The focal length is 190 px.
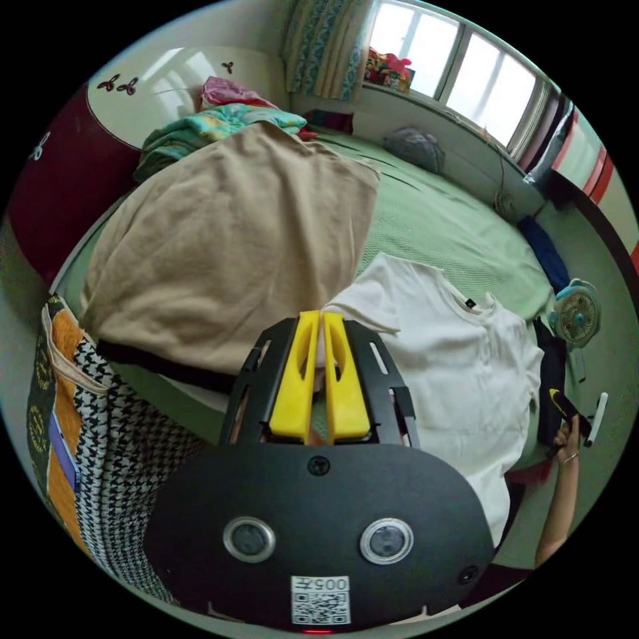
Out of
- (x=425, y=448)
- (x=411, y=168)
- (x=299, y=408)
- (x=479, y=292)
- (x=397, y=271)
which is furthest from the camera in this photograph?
(x=411, y=168)

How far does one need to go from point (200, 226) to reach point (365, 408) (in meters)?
0.171

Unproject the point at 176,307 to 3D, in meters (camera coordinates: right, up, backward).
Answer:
(-0.109, 0.012, -0.115)

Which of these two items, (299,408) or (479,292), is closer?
(299,408)

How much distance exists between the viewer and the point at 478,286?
347 mm

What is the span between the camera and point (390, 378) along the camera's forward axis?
79mm

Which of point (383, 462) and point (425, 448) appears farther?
point (425, 448)

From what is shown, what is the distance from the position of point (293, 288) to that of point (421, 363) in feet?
0.696

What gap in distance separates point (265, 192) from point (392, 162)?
900 mm

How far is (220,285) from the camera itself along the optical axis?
136mm

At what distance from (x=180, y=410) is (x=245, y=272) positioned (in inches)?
8.23

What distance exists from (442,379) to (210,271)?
1.056 feet

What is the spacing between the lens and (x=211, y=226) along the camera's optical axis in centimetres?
12.7

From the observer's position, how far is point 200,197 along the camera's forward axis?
0.397 feet

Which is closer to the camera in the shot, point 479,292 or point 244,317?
point 244,317

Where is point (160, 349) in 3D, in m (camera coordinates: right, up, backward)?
(-0.122, -0.019, -0.109)

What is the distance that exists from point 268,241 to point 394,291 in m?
0.206

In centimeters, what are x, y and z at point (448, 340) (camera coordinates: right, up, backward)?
(20.8, -2.7, -26.4)

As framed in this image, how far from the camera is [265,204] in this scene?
15.2cm

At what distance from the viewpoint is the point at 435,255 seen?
34.8 centimetres

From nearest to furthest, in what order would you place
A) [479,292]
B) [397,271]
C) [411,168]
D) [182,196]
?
[182,196] < [397,271] < [479,292] < [411,168]

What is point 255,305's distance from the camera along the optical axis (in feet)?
0.505

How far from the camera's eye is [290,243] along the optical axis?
16.5 cm
